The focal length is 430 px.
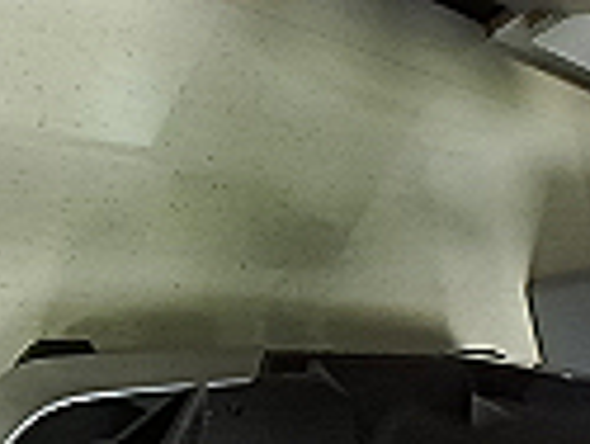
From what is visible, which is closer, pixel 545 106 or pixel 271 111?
pixel 271 111

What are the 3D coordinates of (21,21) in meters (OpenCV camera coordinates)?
(-0.367, -0.270, 0.552)

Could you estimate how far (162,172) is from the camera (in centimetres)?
59.4

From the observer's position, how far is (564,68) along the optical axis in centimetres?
120.1

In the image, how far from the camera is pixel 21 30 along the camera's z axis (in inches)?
21.61

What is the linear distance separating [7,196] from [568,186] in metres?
1.189

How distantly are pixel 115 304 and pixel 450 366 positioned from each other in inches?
15.26

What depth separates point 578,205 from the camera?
110.3 cm

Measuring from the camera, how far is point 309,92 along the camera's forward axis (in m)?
0.763

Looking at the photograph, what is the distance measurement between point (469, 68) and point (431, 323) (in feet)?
2.023

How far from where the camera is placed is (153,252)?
1.823 feet

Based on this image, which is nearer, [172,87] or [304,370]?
[304,370]

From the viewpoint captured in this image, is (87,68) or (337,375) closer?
(337,375)

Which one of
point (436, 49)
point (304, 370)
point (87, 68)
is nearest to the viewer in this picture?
point (304, 370)

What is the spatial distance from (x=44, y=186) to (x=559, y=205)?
1.090m

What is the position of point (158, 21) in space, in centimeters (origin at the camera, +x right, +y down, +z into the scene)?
(-21.3, -31.2, 65.2)

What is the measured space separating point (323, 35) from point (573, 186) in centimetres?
75.5

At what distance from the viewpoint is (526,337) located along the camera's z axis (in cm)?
88.1

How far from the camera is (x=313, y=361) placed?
1.212ft

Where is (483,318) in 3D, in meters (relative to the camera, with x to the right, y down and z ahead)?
(0.356, 0.184, 0.835)

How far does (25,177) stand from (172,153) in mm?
189

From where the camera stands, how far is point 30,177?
1.667 feet

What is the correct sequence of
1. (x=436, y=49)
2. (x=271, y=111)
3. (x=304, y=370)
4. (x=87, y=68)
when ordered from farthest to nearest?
1. (x=436, y=49)
2. (x=271, y=111)
3. (x=87, y=68)
4. (x=304, y=370)
